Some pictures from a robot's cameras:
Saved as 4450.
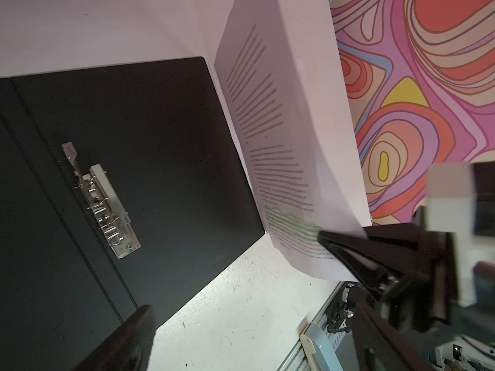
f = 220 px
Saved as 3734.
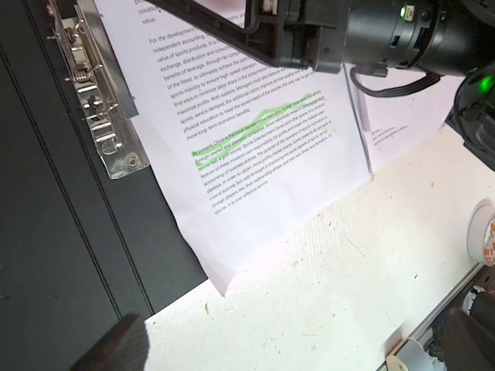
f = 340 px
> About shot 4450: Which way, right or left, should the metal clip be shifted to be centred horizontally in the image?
right
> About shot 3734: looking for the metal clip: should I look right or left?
left
